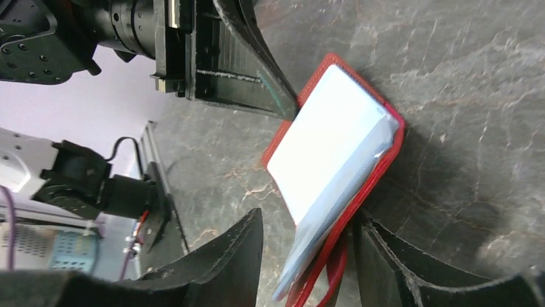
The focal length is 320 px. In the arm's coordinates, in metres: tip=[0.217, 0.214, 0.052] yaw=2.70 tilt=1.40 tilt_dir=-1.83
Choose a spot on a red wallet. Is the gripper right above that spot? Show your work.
Red wallet: at (327, 256)
Spot straight below the gripper: (325, 219)
Error right in the image ≈ -0.004 m
Error up in the image ≈ -0.017 m
Image right, in the arm's axes = (cos(yaw), sin(yaw)) = (cos(2.70), sin(2.70)) = (-0.904, 0.427)
Image up, in the arm's axes = (-sin(yaw), cos(yaw)) = (-0.427, -0.904)
Move = error right * image right + error up * image up = -0.004 * (-0.904, 0.427) + (-0.017) * (-0.427, -0.904) = (0.011, 0.014) m
Goal = tip + move = (0.217, 0.214) + (0.011, 0.014) = (0.228, 0.228) m
Length of the move = sqrt(0.011^2 + 0.014^2) = 0.018 m
Lined up (within 0.02 m)? 0.018 < 0.02, so yes
